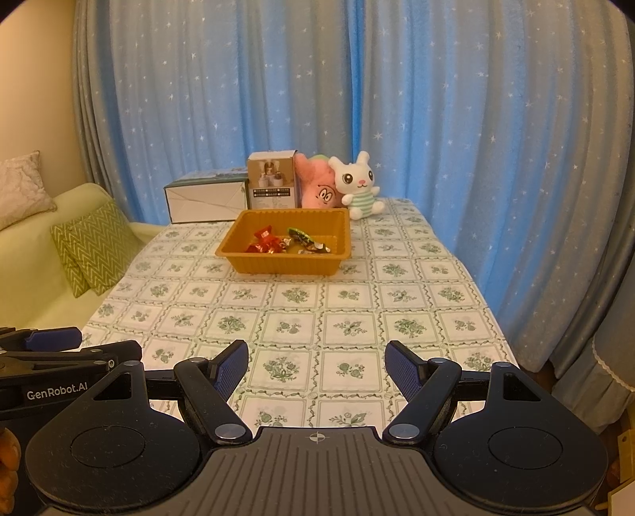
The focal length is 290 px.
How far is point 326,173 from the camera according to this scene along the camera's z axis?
0.823 meters

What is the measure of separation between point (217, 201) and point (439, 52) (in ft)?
2.894

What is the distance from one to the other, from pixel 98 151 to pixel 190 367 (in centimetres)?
181.1

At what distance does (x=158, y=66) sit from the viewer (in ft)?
3.135

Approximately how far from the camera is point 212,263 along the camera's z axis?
0.670 meters

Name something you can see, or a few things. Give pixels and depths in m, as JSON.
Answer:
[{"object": "checked green-and-white cloth", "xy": [317, 317], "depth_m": 0.508}]

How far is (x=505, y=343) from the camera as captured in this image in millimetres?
419

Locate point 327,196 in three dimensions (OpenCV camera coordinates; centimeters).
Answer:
(3.1, -22.4, 83.3)

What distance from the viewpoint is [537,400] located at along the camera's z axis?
0.192 ft

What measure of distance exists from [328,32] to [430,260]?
2.565ft

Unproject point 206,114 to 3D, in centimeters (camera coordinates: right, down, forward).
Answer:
(-45.1, -65.4, 103.1)

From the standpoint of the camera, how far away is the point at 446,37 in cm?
67.9

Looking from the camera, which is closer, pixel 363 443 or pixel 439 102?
pixel 363 443

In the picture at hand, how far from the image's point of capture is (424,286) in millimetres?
570

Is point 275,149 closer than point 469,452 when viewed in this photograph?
No

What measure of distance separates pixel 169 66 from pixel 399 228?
1191 mm

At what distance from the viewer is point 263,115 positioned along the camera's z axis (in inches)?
40.04

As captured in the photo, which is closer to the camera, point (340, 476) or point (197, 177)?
point (340, 476)
